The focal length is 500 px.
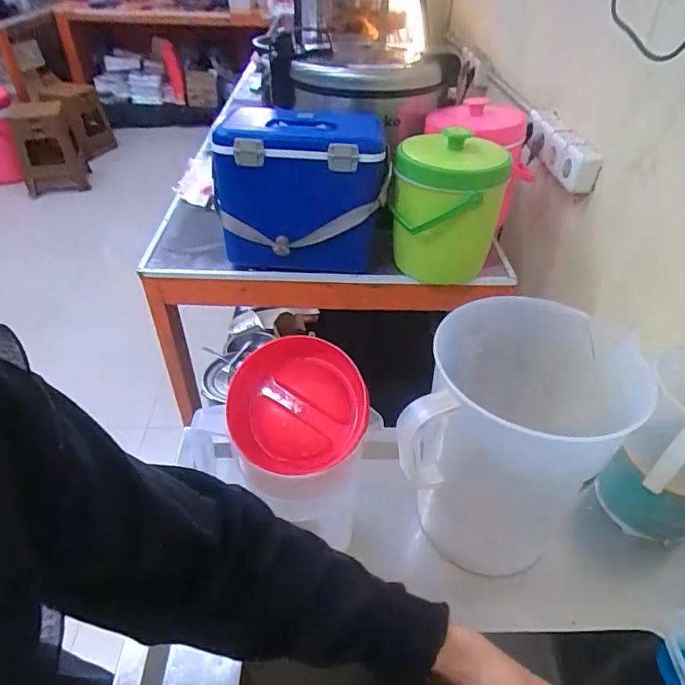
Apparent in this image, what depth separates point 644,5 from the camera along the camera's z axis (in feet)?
2.690

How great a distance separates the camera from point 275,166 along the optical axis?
941mm

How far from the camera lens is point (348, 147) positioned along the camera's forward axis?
90.9cm

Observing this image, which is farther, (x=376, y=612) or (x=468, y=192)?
(x=468, y=192)

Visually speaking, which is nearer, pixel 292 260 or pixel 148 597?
pixel 148 597

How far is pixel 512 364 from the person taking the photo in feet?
1.898

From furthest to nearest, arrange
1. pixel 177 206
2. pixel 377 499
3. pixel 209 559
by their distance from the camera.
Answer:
pixel 177 206, pixel 377 499, pixel 209 559

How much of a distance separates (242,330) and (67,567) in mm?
1616

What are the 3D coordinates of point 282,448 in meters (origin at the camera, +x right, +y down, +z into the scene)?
(-0.057, 0.101, 0.477)

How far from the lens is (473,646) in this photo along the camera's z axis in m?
0.397

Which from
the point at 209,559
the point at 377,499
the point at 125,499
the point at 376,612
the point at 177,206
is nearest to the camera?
the point at 125,499

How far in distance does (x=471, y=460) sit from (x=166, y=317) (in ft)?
2.760

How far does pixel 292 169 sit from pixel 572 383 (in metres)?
0.637

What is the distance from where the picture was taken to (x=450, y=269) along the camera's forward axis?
1027 millimetres

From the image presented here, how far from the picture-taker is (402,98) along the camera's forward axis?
3.622 feet

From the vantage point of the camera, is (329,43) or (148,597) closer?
(148,597)

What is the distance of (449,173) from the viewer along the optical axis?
2.916 ft

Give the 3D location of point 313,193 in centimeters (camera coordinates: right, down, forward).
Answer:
(-5.7, -28.8, 97.0)

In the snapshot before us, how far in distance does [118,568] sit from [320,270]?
786mm

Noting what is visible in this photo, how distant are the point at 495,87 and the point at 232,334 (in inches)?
46.56

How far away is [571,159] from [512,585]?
2.742 ft

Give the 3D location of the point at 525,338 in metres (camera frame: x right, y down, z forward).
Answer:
(0.202, -0.004, 0.556)

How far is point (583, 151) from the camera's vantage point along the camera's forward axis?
3.232 feet
